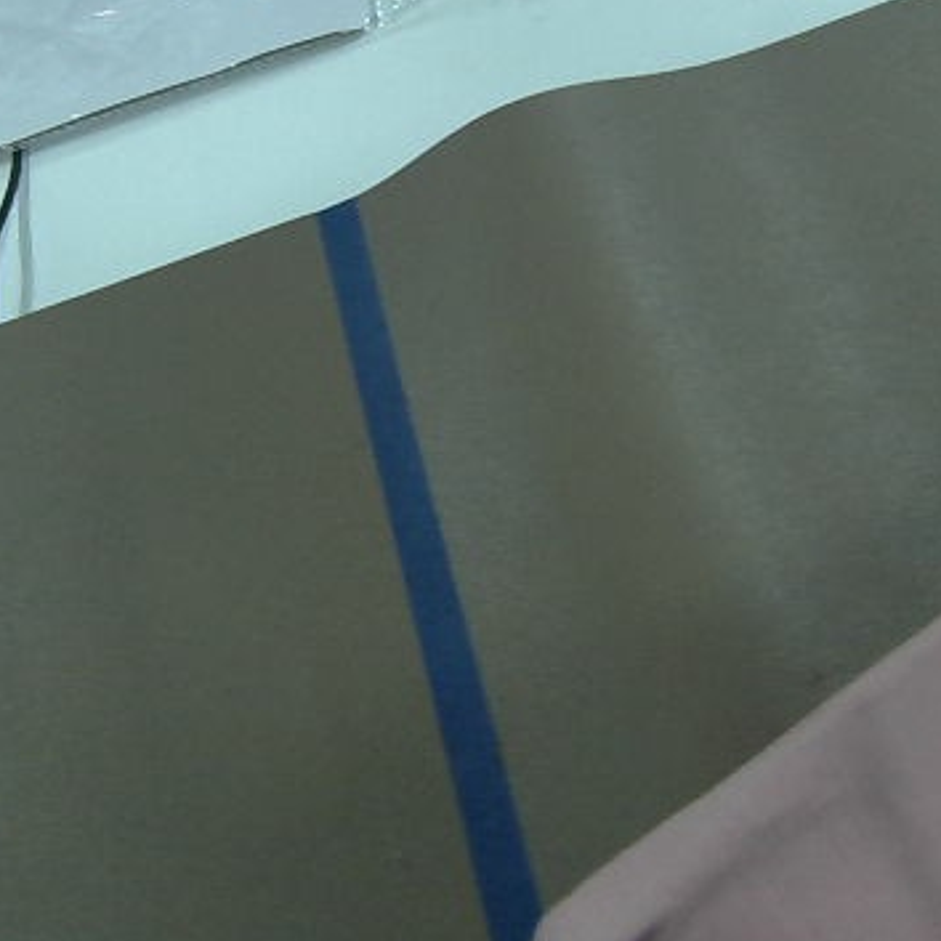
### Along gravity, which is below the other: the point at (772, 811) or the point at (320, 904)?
point at (320, 904)

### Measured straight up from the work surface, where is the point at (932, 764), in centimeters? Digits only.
2

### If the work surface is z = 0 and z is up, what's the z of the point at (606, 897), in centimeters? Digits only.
4

